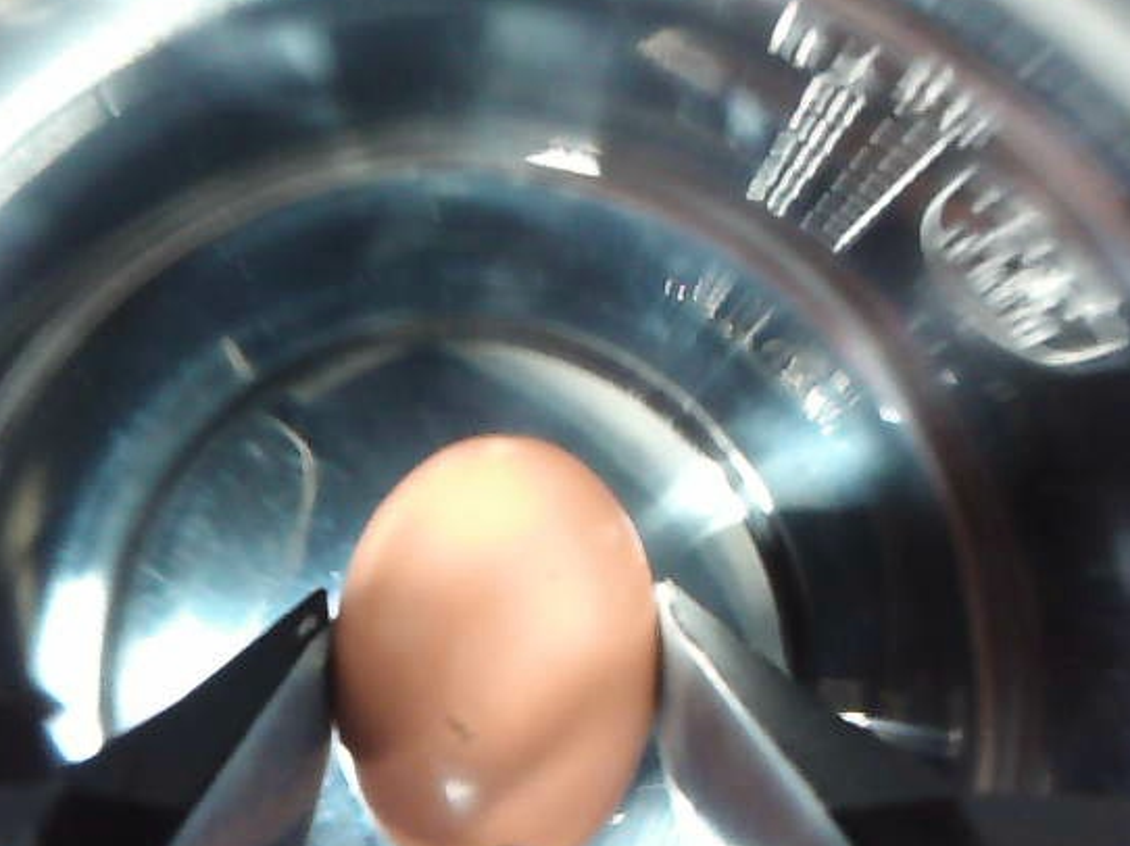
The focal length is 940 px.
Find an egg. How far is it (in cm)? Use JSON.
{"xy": [495, 649], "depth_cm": 10.5}
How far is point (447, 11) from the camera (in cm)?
13.7
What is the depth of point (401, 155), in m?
0.165
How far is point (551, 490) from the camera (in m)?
0.118
